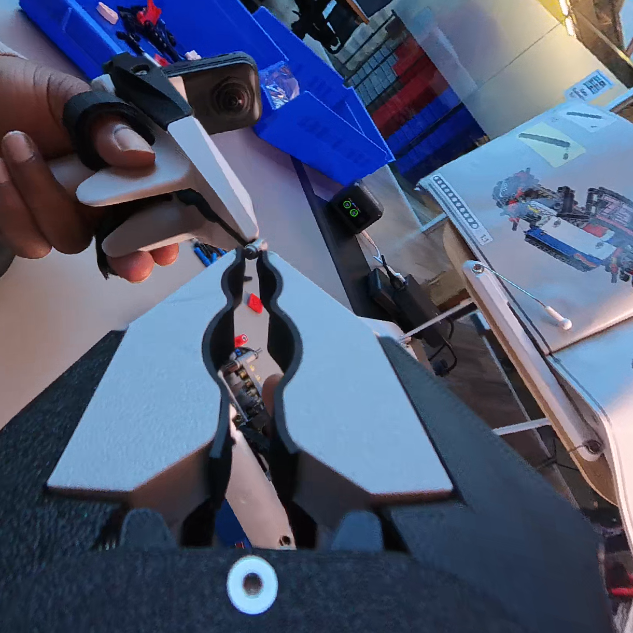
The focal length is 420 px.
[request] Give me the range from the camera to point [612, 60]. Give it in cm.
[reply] 385.5 cm
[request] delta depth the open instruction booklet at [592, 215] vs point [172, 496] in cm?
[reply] 38.8 cm
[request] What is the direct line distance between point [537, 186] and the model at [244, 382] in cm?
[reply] 38.0 cm
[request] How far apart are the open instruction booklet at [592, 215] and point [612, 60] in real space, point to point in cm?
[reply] 455.5 cm
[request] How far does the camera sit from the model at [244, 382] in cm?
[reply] 30.7 cm
